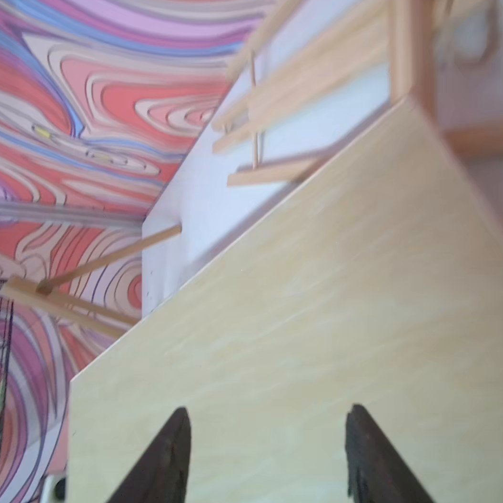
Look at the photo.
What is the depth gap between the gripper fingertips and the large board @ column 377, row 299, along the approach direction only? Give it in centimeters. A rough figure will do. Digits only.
7
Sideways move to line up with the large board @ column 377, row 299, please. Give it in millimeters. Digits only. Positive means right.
52
